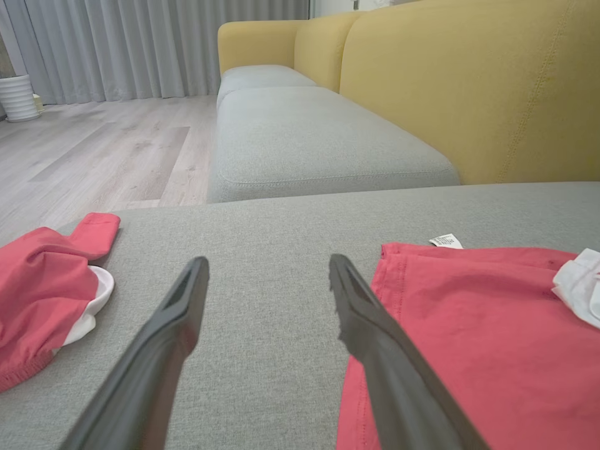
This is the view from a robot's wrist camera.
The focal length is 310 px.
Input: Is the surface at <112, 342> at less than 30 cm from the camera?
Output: yep
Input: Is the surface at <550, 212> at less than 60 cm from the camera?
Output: yep
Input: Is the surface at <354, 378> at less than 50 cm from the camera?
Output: yep
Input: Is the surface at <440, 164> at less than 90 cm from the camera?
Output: yep
